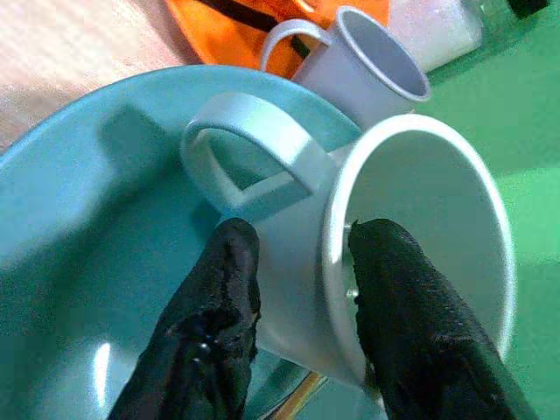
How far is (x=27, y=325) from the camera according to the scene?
9.2 centimetres

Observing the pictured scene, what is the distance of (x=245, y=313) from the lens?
6.8cm

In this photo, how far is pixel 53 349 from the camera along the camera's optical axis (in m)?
0.100

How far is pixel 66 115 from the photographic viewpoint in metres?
0.090

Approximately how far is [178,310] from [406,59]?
213mm

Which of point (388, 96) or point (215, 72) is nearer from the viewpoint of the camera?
point (215, 72)

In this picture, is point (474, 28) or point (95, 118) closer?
point (95, 118)

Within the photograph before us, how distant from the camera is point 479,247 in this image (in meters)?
0.130

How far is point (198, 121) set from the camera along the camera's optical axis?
0.351 feet

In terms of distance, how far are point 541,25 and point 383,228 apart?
34.4 centimetres

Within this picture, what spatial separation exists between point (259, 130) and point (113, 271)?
0.068 meters

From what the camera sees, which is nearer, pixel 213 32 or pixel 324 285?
pixel 324 285

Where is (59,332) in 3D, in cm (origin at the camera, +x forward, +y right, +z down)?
(10.2, -6.4, 3.7)

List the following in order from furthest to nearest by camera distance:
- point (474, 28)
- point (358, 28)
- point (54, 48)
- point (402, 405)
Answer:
point (474, 28) → point (358, 28) → point (54, 48) → point (402, 405)

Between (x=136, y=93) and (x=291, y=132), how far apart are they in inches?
1.87

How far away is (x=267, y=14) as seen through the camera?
249 mm

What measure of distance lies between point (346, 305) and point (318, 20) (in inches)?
7.73

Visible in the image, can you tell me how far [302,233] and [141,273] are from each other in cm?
6.1

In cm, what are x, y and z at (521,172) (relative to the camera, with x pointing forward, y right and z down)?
(24.4, 16.8, -2.3)

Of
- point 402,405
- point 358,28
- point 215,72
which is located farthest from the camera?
point 358,28

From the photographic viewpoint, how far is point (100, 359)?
0.361 ft

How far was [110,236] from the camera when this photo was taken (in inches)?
4.48

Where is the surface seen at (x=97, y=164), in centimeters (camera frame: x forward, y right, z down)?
(10.1, -5.3, -1.2)
